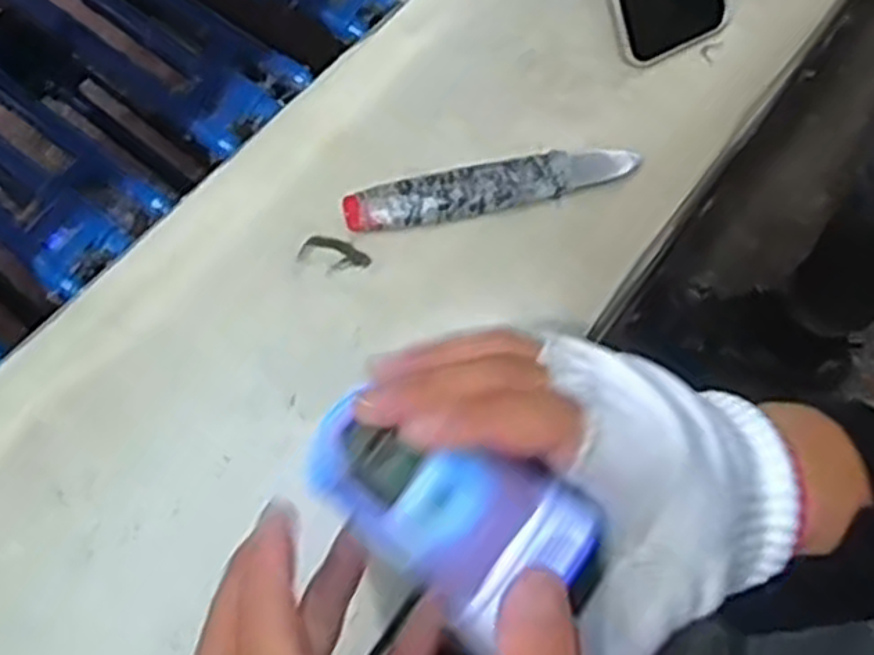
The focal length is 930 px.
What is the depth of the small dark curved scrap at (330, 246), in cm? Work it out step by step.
Endpoints: (301, 244), (372, 264)
Real size ≈ 4.0 cm
Size in pixels = √((372 − 301)² + (264 − 244)²) = 74 px
Distance = focal length × real size / size in pixels = 930 × 4.0 / 74 = 50.3 cm
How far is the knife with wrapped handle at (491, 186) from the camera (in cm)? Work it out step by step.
Endpoints: (342, 218), (640, 157)
Real size ≈ 17.0 cm
Size in pixels = √((640 − 342)² + (218 − 157)²) = 304 px
Distance = focal length × real size / size in pixels = 930 × 17.0 / 304 = 52.0 cm
